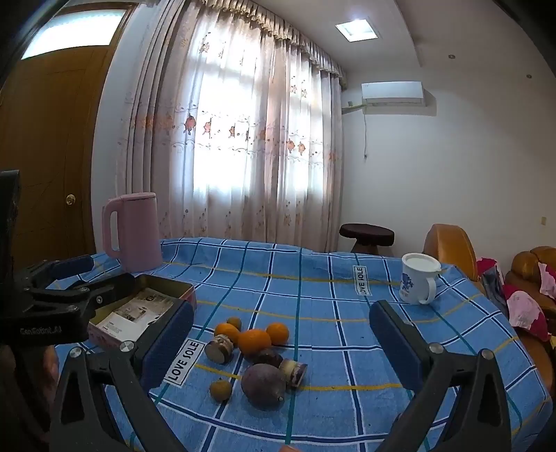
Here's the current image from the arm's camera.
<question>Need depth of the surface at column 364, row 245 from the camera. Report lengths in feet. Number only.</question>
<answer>6.9</answer>
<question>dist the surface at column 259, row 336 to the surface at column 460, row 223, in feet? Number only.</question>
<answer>8.3</answer>
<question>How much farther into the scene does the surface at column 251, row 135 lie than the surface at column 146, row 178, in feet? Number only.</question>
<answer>1.7</answer>
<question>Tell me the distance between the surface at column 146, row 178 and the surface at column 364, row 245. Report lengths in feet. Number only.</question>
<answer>6.6</answer>
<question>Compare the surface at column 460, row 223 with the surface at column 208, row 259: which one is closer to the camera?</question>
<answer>surface at column 208, row 259</answer>
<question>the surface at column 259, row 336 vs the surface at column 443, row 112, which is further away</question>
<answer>surface at column 443, row 112</answer>
